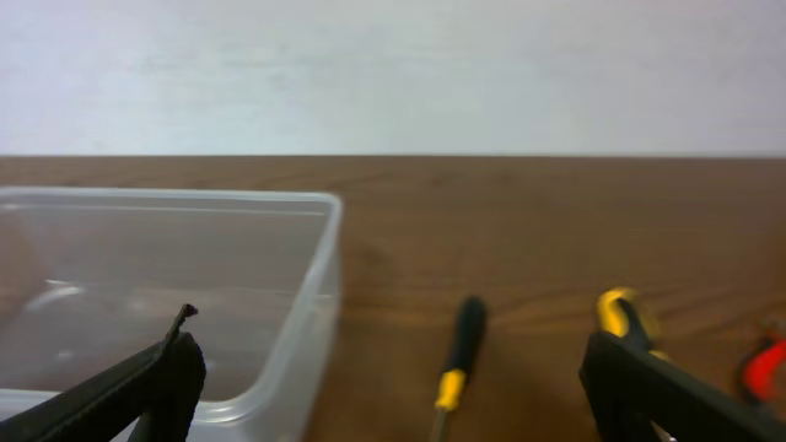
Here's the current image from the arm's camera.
(1) How far is the container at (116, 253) from the end of the gripper fingers?
Solution: Around 14.5 in
